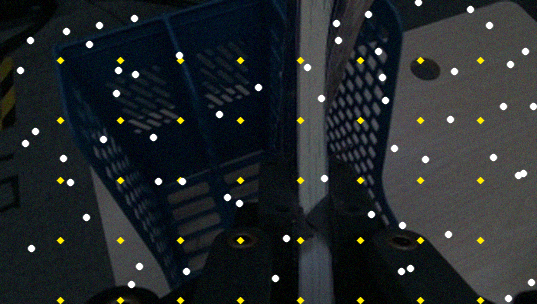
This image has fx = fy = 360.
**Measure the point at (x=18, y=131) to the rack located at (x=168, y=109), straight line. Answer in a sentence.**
The distance of the point at (x=18, y=131) from the rack located at (x=168, y=109) is about 124 cm.

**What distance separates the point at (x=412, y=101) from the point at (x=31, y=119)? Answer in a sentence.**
The distance of the point at (x=412, y=101) from the point at (x=31, y=119) is about 136 cm.

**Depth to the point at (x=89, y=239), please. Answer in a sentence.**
The range from the camera to the point at (x=89, y=239) is 114 cm.

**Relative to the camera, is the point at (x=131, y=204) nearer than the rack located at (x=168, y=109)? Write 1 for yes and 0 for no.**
1

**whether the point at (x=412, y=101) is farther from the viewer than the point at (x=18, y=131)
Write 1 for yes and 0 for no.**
0

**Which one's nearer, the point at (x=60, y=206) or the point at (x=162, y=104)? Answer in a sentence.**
In the depth comparison of the point at (x=60, y=206) and the point at (x=162, y=104), the closer one is the point at (x=162, y=104).

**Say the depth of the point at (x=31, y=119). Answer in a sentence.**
From the look of it, the point at (x=31, y=119) is 135 cm from the camera.

